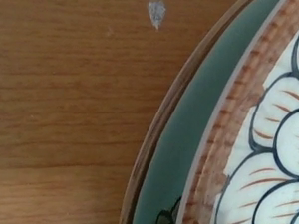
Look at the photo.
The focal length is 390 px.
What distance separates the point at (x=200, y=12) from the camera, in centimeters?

11.7

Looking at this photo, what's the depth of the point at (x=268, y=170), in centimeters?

10.6

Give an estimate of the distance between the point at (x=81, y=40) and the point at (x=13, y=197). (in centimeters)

4.9

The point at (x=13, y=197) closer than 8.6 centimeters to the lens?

No.

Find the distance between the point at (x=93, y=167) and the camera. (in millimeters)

119

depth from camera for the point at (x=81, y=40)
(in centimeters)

11.3

